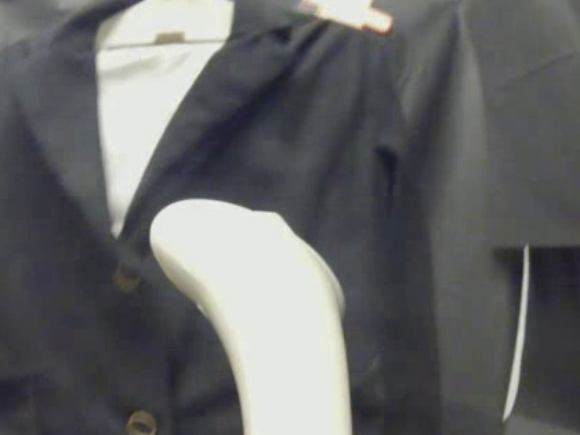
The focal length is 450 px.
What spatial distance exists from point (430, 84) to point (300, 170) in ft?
2.181

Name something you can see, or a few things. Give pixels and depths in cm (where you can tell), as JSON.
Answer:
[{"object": "white mannequin torso", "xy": [151, 73], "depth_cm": 35.4}, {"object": "white cord", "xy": [521, 327]}, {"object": "dark jacket", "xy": [76, 323], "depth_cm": 28.0}, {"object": "white garment steamer", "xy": [278, 379]}]

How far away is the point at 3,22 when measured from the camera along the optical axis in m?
0.767

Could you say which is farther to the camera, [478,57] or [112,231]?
[478,57]

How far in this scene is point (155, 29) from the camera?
0.374 metres

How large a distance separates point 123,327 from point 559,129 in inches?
27.59

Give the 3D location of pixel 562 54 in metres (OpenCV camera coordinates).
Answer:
(0.441, -0.343, 0.595)

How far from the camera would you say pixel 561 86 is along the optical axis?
61.0 centimetres

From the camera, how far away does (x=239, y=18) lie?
36.7 cm

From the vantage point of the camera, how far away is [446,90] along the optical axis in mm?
883

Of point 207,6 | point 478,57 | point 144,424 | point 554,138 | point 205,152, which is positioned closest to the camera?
point 144,424

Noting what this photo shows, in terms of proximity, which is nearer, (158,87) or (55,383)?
(55,383)

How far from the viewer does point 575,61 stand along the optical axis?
22.47 inches

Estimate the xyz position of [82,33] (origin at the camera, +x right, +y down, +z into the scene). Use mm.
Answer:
(-194, -211, 355)

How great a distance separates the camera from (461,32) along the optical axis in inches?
34.64

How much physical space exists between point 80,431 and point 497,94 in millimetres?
888

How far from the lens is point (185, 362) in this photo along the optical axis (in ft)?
0.935

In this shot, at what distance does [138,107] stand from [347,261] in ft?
0.734
